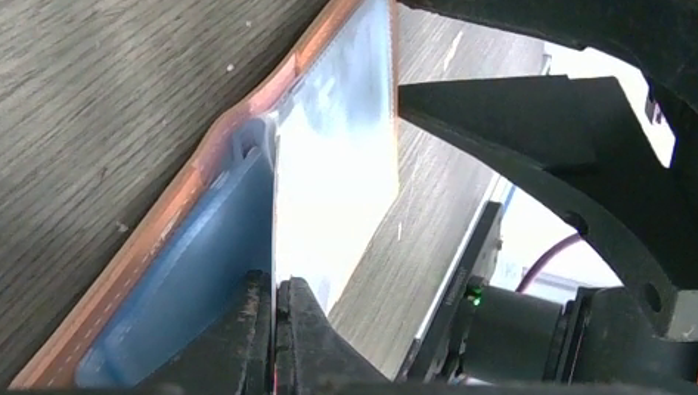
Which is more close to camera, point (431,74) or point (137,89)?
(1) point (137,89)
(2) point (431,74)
(1)
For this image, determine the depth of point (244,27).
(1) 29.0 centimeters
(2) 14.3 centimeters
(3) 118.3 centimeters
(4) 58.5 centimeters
(2)
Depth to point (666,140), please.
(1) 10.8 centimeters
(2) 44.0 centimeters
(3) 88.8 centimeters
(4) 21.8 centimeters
(4)
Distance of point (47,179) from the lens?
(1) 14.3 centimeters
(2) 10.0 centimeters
(2)
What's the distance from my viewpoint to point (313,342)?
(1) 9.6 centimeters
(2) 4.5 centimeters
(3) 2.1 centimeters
(1)
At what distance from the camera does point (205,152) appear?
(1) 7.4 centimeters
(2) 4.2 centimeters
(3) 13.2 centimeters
(3)
